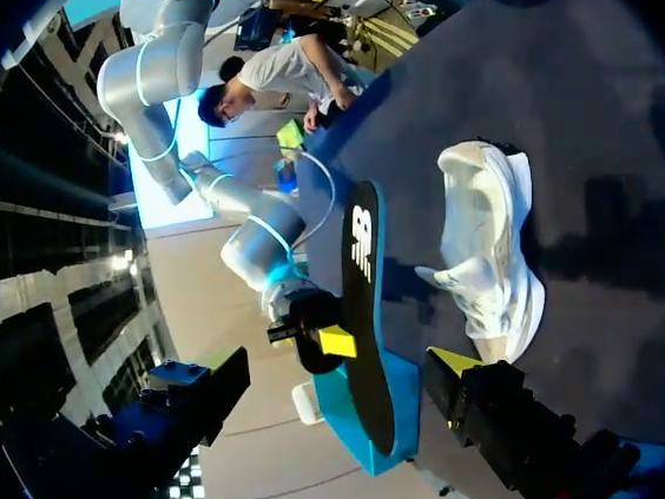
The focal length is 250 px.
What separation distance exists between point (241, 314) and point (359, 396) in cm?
244.1

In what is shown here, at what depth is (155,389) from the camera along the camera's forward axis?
55 mm

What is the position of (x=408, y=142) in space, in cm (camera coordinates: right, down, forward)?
(14.3, -20.4, 42.7)

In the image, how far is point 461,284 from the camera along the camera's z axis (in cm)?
19.8

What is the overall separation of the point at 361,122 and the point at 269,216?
1.094ft

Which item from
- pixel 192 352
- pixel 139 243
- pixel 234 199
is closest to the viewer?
pixel 234 199

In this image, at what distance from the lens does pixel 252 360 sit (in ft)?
8.340

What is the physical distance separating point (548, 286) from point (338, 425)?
726 millimetres

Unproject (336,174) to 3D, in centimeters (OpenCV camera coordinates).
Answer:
(1.2, -22.3, 71.5)

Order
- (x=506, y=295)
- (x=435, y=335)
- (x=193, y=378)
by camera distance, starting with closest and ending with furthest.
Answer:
(x=193, y=378)
(x=506, y=295)
(x=435, y=335)

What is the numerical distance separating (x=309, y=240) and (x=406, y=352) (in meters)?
0.627

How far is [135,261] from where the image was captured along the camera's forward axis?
181.24 inches

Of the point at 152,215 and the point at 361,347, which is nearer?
the point at 361,347

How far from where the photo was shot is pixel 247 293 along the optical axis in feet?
7.819

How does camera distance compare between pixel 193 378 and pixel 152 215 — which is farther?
pixel 152 215

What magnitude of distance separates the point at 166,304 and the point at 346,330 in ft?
8.164

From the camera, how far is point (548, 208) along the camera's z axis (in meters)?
0.212

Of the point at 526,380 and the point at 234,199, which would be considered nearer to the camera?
the point at 526,380

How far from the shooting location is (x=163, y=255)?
1.937m

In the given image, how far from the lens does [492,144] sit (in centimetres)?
27.0

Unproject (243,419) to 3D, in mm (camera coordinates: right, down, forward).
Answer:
(-905, 1693, 1963)

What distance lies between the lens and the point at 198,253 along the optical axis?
2092 mm

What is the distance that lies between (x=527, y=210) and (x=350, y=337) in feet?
0.836
